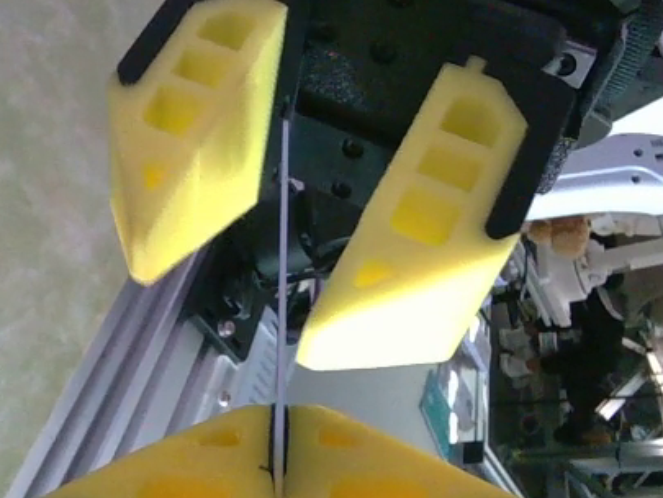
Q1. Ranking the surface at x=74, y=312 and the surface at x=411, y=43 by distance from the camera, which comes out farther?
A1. the surface at x=74, y=312

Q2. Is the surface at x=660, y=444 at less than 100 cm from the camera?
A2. no

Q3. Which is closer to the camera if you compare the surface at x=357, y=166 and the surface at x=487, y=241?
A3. the surface at x=487, y=241

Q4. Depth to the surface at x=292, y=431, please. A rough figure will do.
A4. 8 cm

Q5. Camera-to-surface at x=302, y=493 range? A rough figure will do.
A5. 7 cm

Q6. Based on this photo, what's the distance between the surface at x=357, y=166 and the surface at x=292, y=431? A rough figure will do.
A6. 11 cm

